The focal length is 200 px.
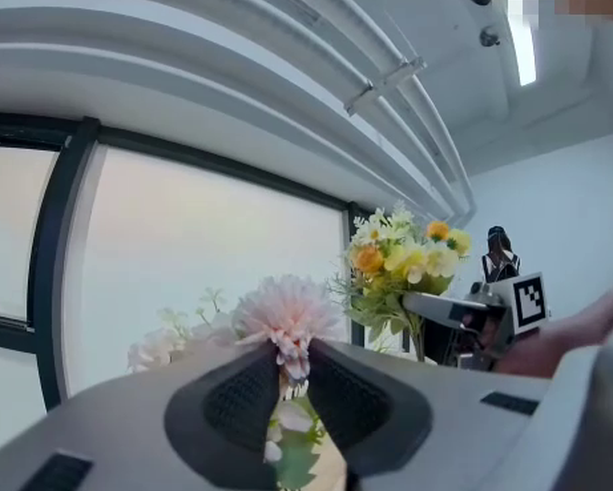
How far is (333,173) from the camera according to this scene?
107.4 cm

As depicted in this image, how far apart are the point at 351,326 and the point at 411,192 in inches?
50.65

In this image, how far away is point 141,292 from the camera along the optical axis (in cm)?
64.3

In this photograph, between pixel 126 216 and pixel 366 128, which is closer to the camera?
pixel 126 216

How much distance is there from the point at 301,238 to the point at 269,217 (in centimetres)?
24.8

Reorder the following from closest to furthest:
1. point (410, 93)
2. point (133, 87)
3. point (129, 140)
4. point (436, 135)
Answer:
point (133, 87) < point (129, 140) < point (410, 93) < point (436, 135)

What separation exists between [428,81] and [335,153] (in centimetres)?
200.5

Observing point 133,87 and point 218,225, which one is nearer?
point 133,87

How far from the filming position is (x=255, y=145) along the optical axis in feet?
2.663

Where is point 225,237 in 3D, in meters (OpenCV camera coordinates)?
(-0.388, -0.037, 0.911)

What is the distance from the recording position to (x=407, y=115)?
202.8 cm

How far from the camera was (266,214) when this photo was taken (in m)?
1.080

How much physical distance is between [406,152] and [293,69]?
0.855 meters

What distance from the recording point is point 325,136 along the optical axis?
99.7 cm

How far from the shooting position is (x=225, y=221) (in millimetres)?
920

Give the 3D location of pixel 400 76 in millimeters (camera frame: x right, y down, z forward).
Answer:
(399, -682, 635)

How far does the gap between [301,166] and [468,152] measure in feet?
9.251

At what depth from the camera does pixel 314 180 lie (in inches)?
45.07

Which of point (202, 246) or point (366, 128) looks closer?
point (202, 246)

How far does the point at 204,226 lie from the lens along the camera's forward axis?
0.849m

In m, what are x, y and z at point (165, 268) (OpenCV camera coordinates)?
(-0.585, 0.098, 0.719)

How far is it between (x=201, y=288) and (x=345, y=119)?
1092 mm

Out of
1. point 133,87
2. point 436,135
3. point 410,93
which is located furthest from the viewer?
point 436,135
